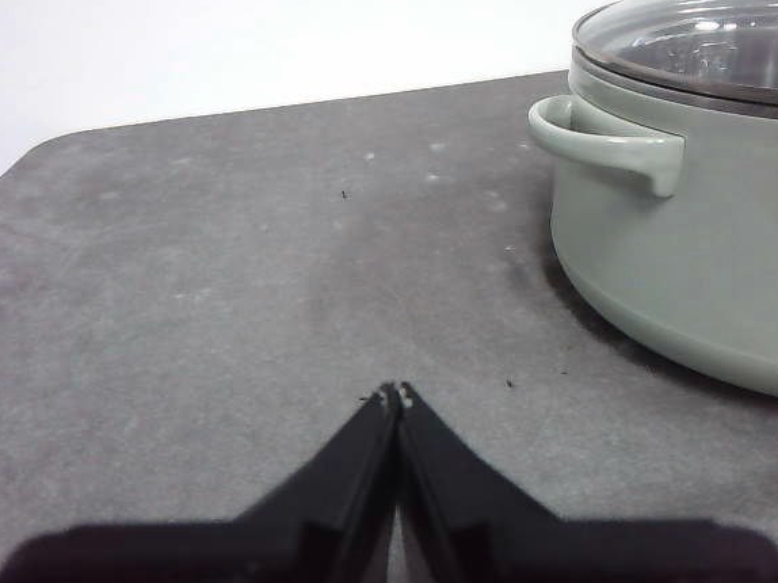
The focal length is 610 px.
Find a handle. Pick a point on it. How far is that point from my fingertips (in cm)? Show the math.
Where the fingertips would meet: at (394, 403), depth ≈ 13.3 cm
Handle: at (626, 148), depth ≈ 24.0 cm
Ahead = object depth - fingertip depth = 24.0 - 13.3 = 10.7 cm
Right of the fingertips ≈ 9.0 cm
Down from the fingertips ≈ -7.8 cm
Distance = √(ahead² + right² + down²) = √(10.7² + 9.0² + (-7.8)²) = 16.0 cm
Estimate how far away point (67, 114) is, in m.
0.715
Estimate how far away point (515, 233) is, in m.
0.441
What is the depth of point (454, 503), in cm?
8.2
